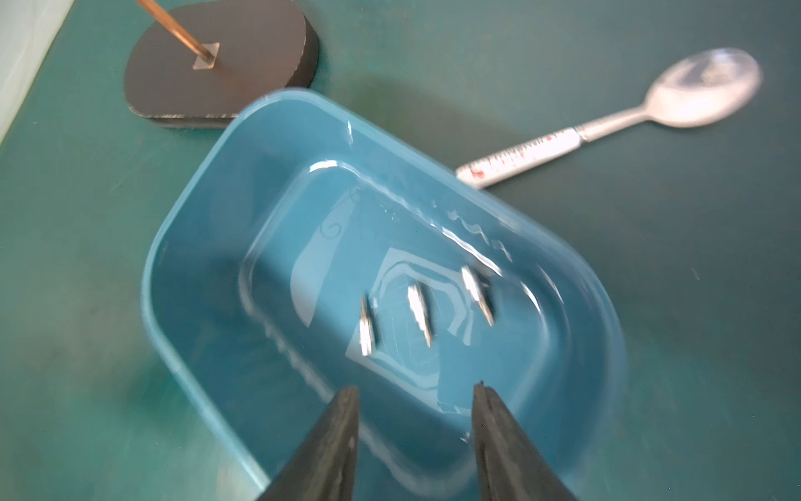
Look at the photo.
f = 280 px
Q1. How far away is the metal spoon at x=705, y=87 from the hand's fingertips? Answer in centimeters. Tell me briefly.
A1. About 24.6 cm straight-line.

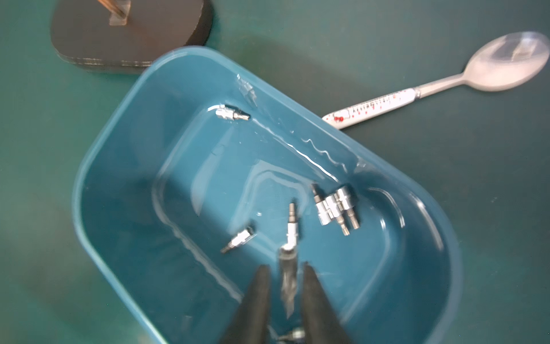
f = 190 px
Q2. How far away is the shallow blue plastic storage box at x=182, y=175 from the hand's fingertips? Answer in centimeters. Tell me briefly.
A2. About 15.6 cm straight-line.

